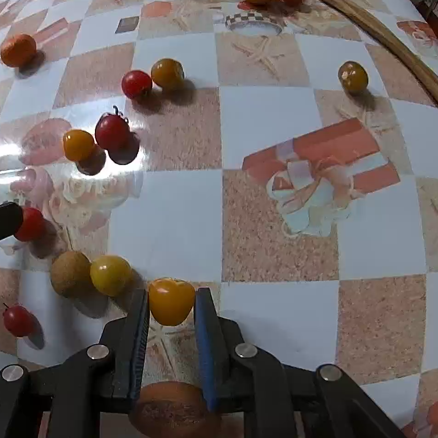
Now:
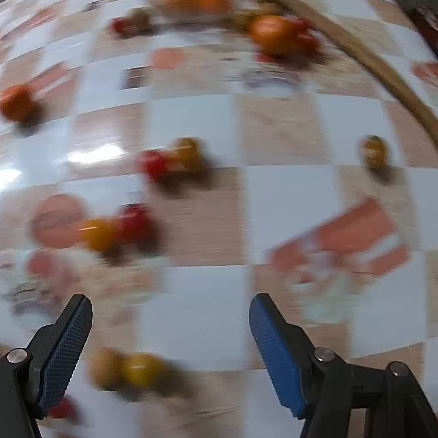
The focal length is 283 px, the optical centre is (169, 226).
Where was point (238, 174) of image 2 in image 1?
[216, 92]
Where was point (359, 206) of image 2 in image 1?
[340, 124]
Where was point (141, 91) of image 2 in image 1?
[132, 34]
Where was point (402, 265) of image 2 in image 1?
[392, 186]
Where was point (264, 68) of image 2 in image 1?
[248, 14]
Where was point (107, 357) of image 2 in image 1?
[72, 258]
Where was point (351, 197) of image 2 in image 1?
[332, 117]
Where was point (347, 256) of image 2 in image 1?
[328, 168]
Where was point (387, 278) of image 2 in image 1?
[376, 196]
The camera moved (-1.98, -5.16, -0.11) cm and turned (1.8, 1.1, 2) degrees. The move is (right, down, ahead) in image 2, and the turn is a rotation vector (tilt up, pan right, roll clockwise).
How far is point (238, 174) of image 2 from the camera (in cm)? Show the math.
Match in image 1: (216, 92)
Lens distortion: too large to triangulate
Depth ≈ 17.7 cm
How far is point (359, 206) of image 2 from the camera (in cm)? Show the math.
Match in image 1: (340, 124)
Lens distortion: too large to triangulate
Depth ≈ 15.6 cm
